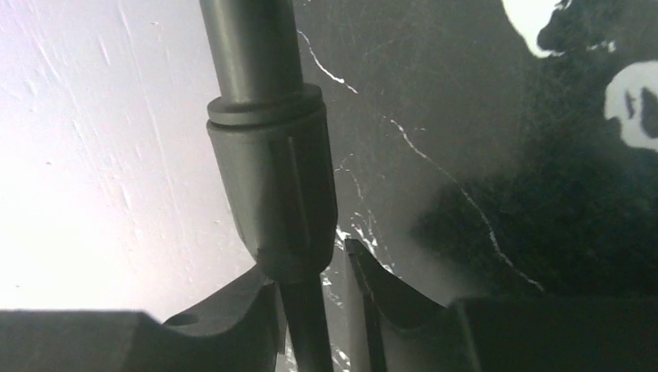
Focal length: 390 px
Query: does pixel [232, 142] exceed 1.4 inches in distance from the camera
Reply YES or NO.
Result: YES.
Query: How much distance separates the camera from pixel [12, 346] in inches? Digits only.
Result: 1.2
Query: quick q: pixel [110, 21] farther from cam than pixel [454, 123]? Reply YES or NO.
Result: YES.
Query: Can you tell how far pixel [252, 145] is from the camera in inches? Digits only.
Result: 3.3
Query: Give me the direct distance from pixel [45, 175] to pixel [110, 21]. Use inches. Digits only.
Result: 4.0
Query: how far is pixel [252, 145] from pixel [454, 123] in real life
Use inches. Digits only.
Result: 2.2
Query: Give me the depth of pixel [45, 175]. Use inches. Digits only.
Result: 8.6
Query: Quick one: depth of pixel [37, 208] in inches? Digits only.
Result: 9.1
